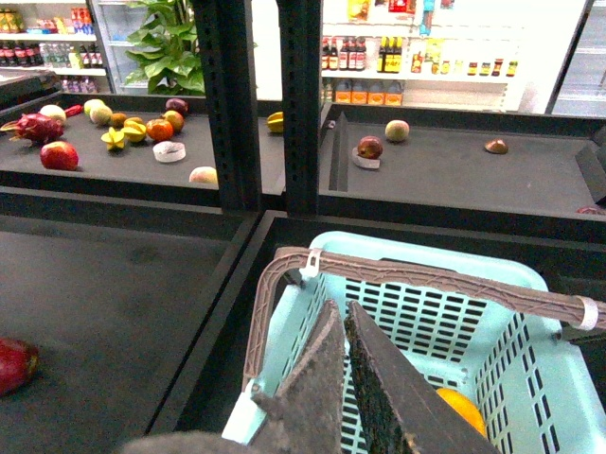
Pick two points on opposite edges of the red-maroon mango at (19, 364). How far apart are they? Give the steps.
Physical span: about 6.5 cm
Edges: (19, 340), (19, 387)
Span in the image = 387 - 340 = 47 px
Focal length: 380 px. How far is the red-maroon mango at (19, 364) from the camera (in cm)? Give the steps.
Distance from the camera = focal length * physical span / span in the image = 380 * 6.5 / 47 = 52.6 cm
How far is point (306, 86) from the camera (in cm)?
67.7
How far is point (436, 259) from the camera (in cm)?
49.3
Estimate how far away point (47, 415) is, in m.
0.501
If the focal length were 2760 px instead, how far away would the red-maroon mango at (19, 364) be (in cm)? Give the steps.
Distance from the camera = focal length * physical span / span in the image = 2760 * 6.5 / 47 = 381.7 cm
